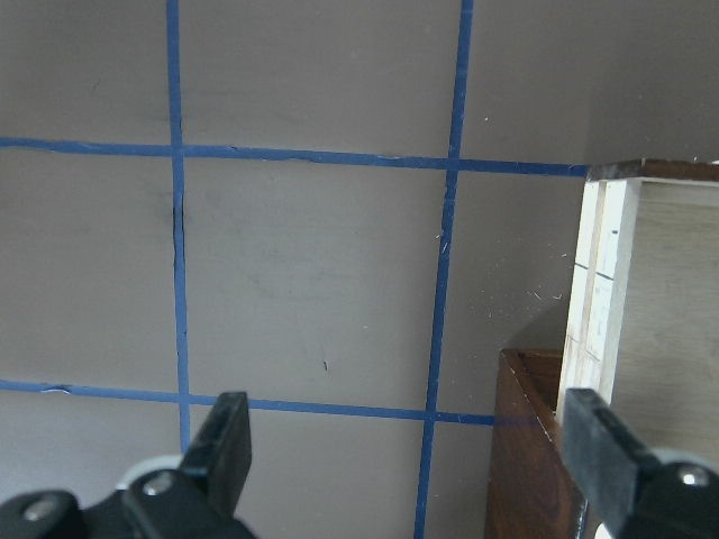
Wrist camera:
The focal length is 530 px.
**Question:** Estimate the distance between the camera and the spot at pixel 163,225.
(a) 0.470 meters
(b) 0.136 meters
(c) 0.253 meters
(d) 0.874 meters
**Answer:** a

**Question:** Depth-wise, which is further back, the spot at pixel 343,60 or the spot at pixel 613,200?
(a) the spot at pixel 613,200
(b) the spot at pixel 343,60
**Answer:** b

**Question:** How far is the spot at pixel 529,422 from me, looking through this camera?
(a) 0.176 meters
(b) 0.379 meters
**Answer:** b

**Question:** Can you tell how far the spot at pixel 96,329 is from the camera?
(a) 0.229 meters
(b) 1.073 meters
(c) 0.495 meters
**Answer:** c

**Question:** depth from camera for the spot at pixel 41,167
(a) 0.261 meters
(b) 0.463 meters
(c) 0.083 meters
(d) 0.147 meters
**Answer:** b

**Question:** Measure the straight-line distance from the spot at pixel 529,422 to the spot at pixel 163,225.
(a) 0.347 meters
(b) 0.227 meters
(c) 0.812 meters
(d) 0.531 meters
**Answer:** a

